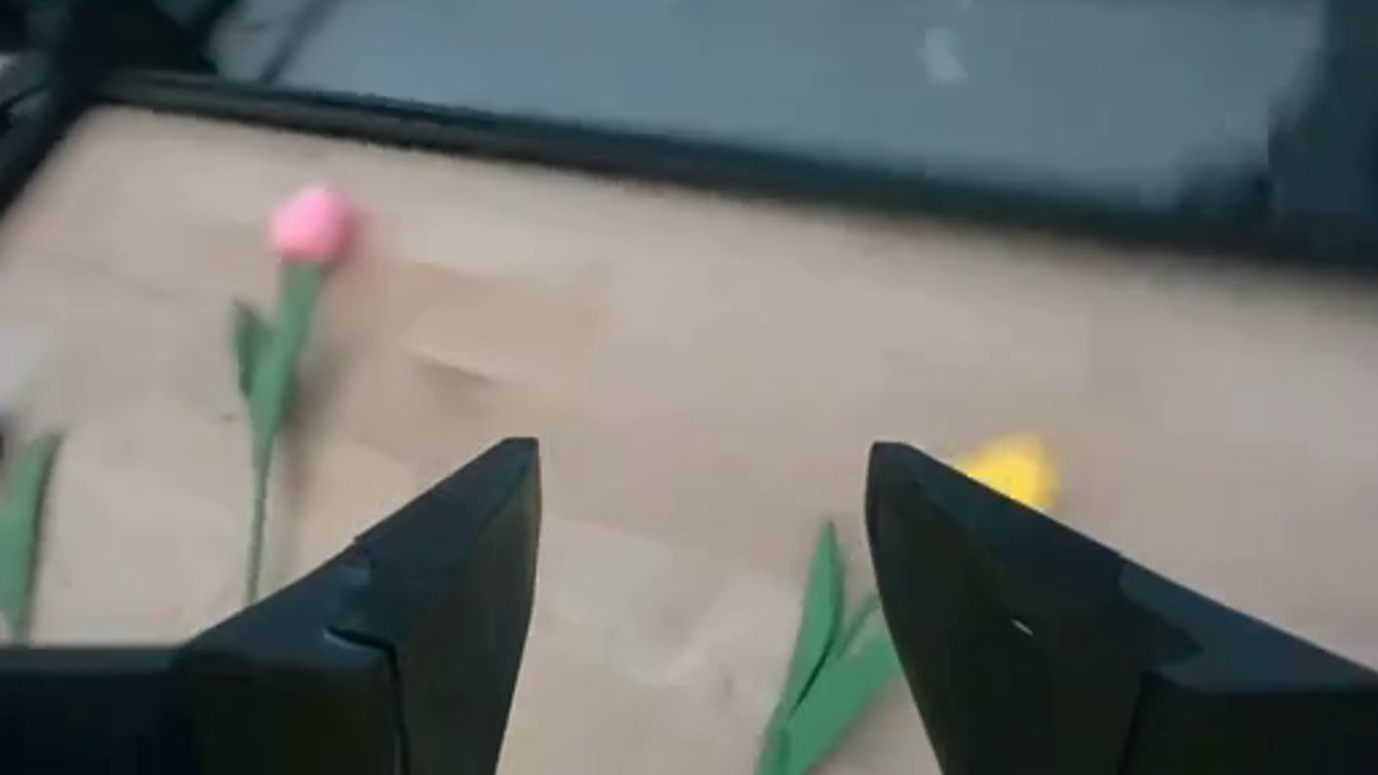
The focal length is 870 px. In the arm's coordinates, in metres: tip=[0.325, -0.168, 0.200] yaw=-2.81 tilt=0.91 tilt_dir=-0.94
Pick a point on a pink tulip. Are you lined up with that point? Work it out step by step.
Pink tulip: pixel (312, 226)
Going straight down, the gripper lands at: (887, 664)
Error right in the picture: about -0.246 m
Error up in the picture: about 0.208 m
Picture right, in the arm's axes = (cos(yaw), sin(yaw)) = (cos(-2.81), sin(-2.81)) = (-0.946, -0.326)
Picture up, in the arm's axes = (-sin(yaw), cos(yaw)) = (0.326, -0.946)
Move = error right * picture right + error up * picture up = -0.246 * (-0.946, -0.326) + 0.208 * (0.326, -0.946) = (0.301, -0.117) m
Target = tip + move = (0.325, -0.168) + (0.301, -0.117) = (0.626, -0.285) m
Length of the move = sqrt(0.301^2 + (-0.117)^2) = 0.323 m
Lined up (within 0.02 m)? 0.323 >= 0.02, so no
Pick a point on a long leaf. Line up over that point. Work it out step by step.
Long leaf: pixel (14, 529)
Going straight down, the gripper lands at: (887, 664)
Error right in the picture: about -0.393 m
Error up in the picture: about 0.071 m
Picture right, in the arm's axes = (cos(yaw), sin(yaw)) = (cos(-2.81), sin(-2.81)) = (-0.946, -0.326)
Picture up, in the arm's axes = (-sin(yaw), cos(yaw)) = (0.326, -0.946)
Move = error right * picture right + error up * picture up = -0.393 * (-0.946, -0.326) + 0.071 * (0.326, -0.946) = (0.395, 0.061) m
Target = tip + move = (0.325, -0.168) + (0.395, 0.061) = (0.720, -0.107) m
Length of the move = sqrt(0.395^2 + 0.061^2) = 0.400 m
Lined up before moving (within 0.02 m)? 0.400 >= 0.02, so no
